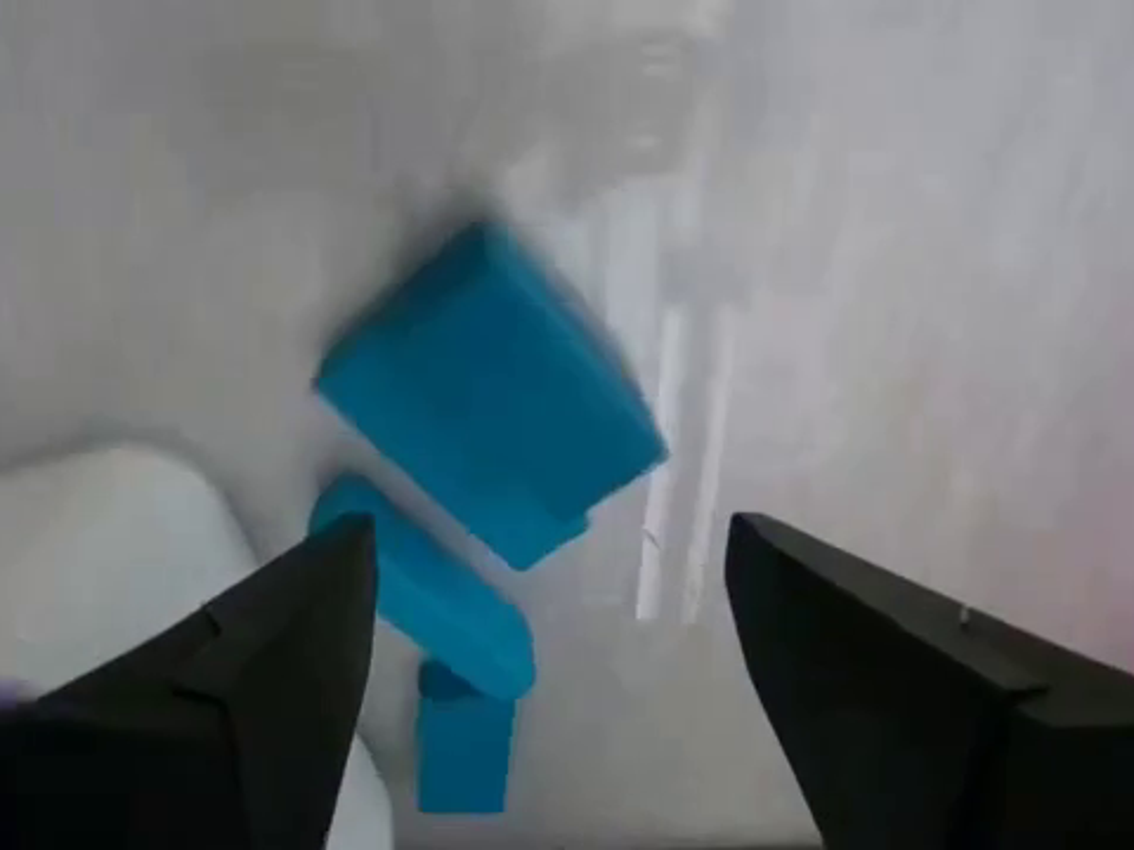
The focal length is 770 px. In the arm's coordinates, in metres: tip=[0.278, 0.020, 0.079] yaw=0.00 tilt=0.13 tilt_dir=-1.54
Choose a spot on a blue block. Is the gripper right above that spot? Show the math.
Blue block: at (494, 426)
Spot straight below the gripper: (521, 385)
Gap right in the picture ≈ -0.005 m
Gap up in the picture ≈ -0.011 m
Picture right, in the arm's axes = (cos(yaw), sin(yaw)) = (cos(0.00), sin(0.00)) = (1.000, 0.000)
Picture up, in the arm's axes = (-sin(yaw), cos(yaw)) = (0.000, 1.000)
Move = gap right × picture right + gap up × picture up = -0.005 × (1.000, 0.000) + (-0.011) × (0.000, 1.000) = (-0.005, -0.011) m
New position = tip + move = (0.278, 0.020) + (-0.005, -0.011) = (0.273, 0.009) m
Distance to move = √((-0.005)² + (-0.011)²) = 0.012 m
Lined up (within 0.02 m)? 0.012 < 0.02, so yes
